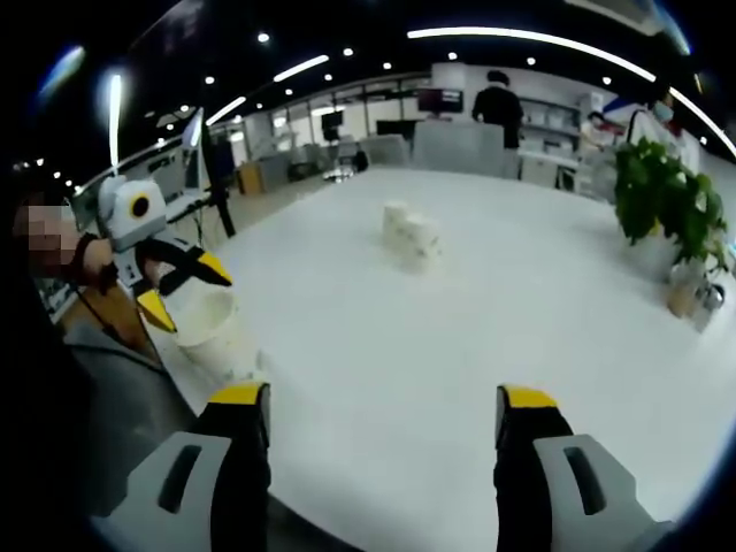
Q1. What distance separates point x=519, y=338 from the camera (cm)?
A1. Somewhere near 25.1 cm.

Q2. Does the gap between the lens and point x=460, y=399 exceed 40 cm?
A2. no

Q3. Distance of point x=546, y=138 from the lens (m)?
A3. I'd say 3.146 m.

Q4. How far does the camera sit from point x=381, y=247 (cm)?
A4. 46.1 cm from the camera.

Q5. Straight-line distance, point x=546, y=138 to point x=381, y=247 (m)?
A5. Straight line: 4.807 m.

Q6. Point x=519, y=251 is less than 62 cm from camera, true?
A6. yes

